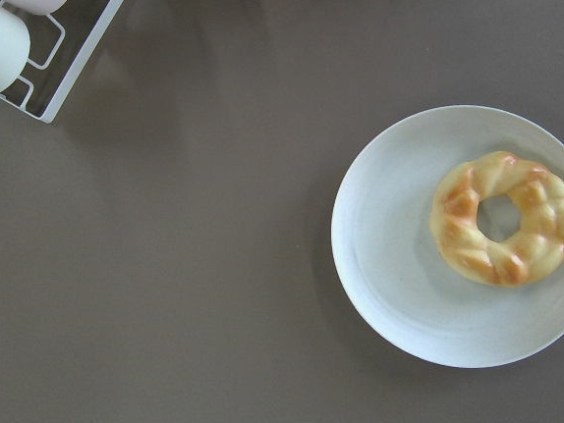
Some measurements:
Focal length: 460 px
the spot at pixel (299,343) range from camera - 37.6 cm
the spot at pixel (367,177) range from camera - 37.2 cm
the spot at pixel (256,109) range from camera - 40.3 cm
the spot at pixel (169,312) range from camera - 39.5 cm
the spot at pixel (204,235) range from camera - 39.8 cm
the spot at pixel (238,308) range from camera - 38.6 cm
